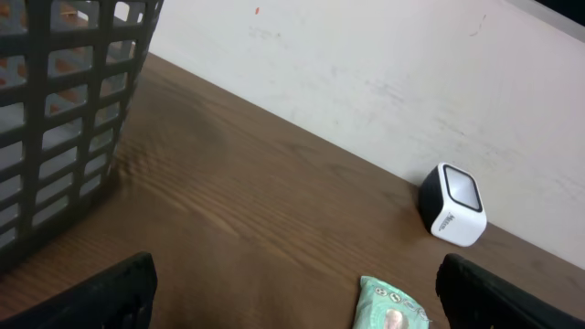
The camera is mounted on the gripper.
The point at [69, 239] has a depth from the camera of 23.9 centimetres.
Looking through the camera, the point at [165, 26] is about 56.4 centimetres away.
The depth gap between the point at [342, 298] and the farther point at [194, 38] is 25.3 centimetres.
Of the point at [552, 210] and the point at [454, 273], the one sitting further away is the point at [552, 210].
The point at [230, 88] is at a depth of 59.9 centimetres.
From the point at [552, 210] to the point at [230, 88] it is 70.6 centimetres.
